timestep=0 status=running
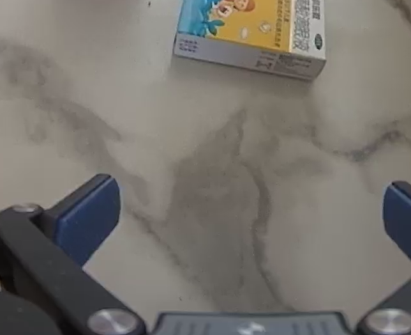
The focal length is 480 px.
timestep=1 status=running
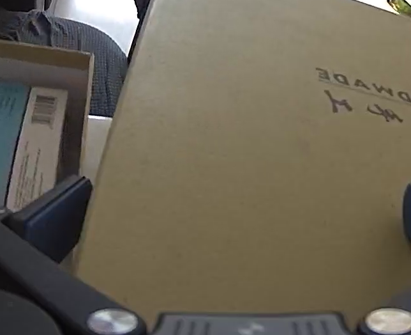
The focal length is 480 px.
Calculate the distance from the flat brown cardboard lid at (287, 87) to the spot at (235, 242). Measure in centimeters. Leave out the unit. 8.0
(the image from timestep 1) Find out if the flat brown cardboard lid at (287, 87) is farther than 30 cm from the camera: nope
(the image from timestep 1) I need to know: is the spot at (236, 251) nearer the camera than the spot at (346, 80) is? yep
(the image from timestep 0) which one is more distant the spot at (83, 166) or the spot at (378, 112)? spot at (378, 112)
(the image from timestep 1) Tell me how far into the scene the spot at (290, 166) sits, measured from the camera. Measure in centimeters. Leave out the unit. 15.1
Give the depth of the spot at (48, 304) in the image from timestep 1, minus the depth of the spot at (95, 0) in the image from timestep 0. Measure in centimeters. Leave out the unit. -17.8
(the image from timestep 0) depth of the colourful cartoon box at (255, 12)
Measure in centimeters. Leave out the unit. 23.4
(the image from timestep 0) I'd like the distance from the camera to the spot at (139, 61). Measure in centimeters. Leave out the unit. 24.0
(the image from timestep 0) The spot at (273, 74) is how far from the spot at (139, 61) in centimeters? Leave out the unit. 7.2
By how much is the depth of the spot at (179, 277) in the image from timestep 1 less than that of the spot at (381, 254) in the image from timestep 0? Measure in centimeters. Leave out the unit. 10.7
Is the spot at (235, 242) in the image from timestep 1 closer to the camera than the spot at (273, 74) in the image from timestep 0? yep
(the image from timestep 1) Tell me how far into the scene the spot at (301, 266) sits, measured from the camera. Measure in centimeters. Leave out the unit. 12.5
